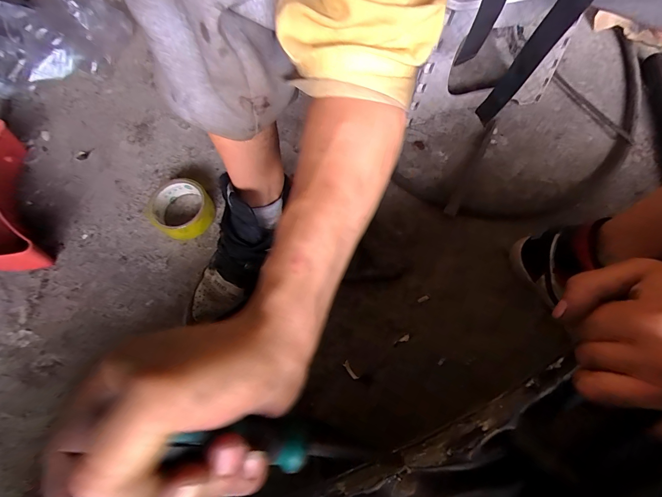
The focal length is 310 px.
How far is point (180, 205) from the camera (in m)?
0.500
